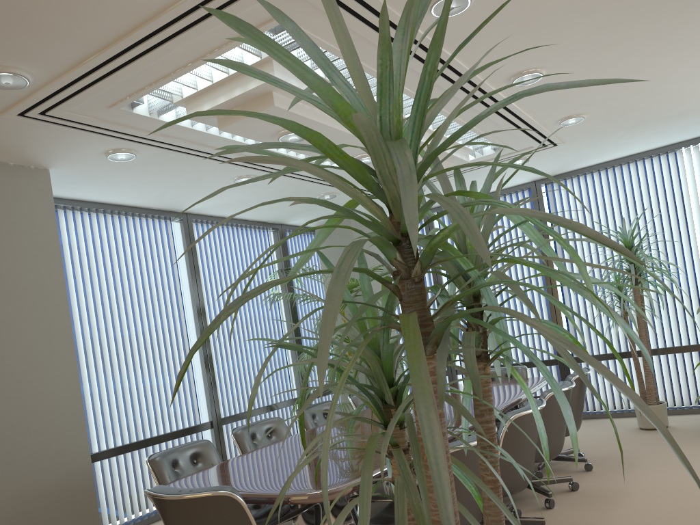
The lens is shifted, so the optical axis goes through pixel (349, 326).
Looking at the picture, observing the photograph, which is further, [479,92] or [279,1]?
[479,92]

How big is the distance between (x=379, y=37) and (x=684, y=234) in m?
7.18

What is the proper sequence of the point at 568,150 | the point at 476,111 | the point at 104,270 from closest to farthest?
1. the point at 476,111
2. the point at 104,270
3. the point at 568,150

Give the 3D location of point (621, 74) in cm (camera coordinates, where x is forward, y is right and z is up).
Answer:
(437, 196, 183)

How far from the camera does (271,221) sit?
765 centimetres

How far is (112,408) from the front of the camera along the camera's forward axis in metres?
5.57

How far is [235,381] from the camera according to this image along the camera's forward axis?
23.0 feet

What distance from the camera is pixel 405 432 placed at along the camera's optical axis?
44.1 inches

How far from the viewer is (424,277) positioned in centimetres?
866

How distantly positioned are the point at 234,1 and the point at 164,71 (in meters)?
0.76

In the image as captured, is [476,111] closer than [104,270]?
Yes

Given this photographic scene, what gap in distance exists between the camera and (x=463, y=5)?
303 centimetres

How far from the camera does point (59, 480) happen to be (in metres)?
4.29

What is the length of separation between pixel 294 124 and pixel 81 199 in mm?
5222

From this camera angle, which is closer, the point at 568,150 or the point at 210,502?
the point at 210,502

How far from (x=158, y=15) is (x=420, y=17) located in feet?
7.47

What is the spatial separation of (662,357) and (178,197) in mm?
5693

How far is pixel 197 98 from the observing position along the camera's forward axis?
12.1 ft

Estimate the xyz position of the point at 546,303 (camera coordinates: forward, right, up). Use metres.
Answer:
(7.76, 2.53, 0.30)

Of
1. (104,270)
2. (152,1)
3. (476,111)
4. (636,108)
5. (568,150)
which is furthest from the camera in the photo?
(568,150)

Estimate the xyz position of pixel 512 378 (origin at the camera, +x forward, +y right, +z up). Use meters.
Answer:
(6.63, 1.79, -0.57)

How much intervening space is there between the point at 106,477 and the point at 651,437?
525cm

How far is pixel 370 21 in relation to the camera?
3.07 m
